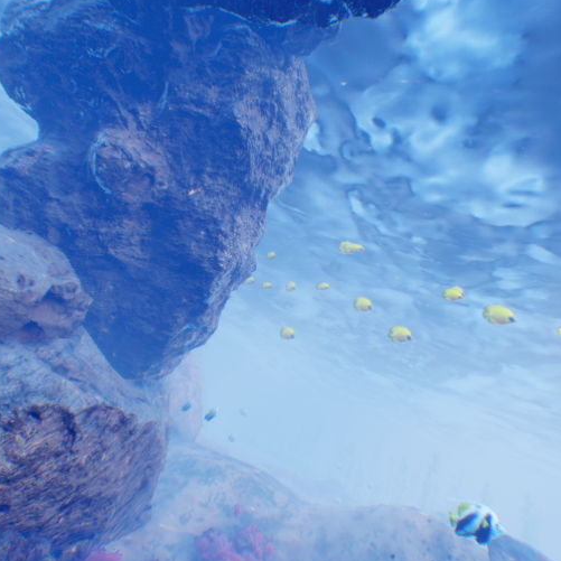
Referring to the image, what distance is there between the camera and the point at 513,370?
2401 cm

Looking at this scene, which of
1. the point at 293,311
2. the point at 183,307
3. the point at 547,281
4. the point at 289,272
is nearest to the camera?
the point at 183,307

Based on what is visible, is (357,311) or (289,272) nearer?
(289,272)

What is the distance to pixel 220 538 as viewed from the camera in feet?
32.9

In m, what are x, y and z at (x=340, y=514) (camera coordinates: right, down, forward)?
(1.99, 7.89, 12.74)

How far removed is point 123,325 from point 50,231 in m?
3.07

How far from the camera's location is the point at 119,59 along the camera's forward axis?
7.19m

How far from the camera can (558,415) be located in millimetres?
28937

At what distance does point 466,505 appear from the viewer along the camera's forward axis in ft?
20.8

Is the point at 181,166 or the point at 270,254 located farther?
the point at 270,254

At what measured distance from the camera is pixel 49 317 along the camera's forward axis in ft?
23.7

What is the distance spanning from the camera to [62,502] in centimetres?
539

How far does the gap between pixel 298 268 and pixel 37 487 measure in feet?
60.0

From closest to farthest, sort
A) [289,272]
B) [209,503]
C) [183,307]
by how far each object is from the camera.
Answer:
[183,307]
[209,503]
[289,272]

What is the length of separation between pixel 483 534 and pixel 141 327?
8117mm

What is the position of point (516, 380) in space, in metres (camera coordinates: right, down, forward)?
(15.68, 6.56, 25.42)

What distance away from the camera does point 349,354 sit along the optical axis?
36843mm

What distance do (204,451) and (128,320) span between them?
29.3ft

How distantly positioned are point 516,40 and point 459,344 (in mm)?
19390

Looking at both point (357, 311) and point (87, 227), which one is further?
point (357, 311)

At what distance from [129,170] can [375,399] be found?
179 feet

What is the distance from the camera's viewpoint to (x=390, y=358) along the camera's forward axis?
1285 inches

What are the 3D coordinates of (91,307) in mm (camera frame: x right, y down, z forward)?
(-4856, 665, 8900)
